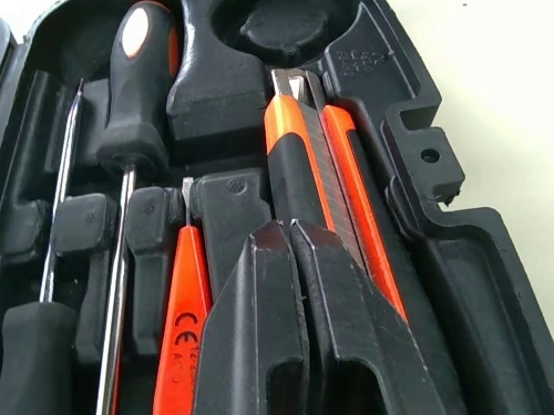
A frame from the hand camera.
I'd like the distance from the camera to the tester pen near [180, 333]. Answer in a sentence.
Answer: From where the picture was taken, the tester pen near [180, 333] is about 10.7 centimetres away.
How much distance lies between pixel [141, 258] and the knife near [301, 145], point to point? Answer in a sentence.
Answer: Going straight from pixel [141, 258] to the knife near [301, 145] covers 5.5 centimetres.
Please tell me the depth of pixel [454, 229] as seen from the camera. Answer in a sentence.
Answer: Pixel [454, 229] is at a depth of 10.8 centimetres.
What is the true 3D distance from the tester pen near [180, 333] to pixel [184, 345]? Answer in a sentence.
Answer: Measured point to point, the tester pen near [180, 333] and pixel [184, 345] are 0.3 centimetres apart.
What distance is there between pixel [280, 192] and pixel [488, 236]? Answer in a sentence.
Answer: The segment joining pixel [280, 192] and pixel [488, 236] has a length of 5.1 centimetres.
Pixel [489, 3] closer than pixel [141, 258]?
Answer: Nope.
